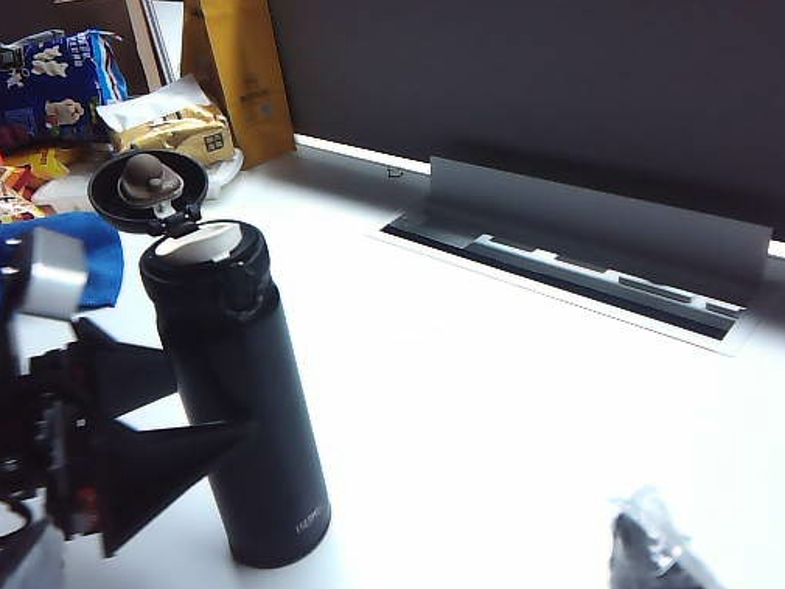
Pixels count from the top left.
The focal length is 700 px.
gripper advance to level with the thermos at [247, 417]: 7.7 in
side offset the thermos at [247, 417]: left 2.9 in
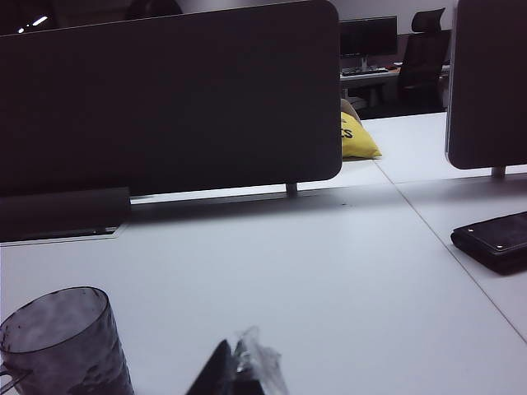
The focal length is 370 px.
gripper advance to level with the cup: 3.9 in
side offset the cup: left 5.2 in
